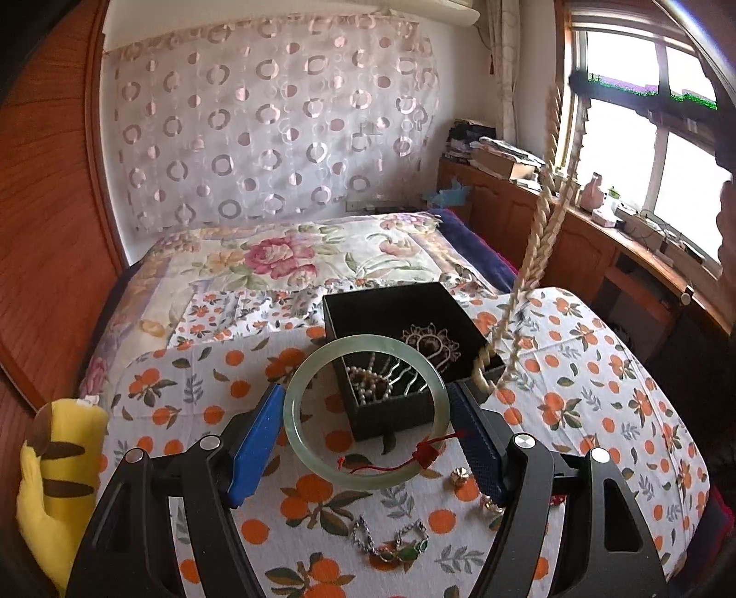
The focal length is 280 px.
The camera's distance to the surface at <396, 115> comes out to 1.63 m.
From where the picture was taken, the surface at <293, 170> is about 1.70 m away.
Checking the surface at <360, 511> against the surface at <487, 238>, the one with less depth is the surface at <360, 511>.
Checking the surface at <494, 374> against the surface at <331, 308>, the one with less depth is the surface at <494, 374>.
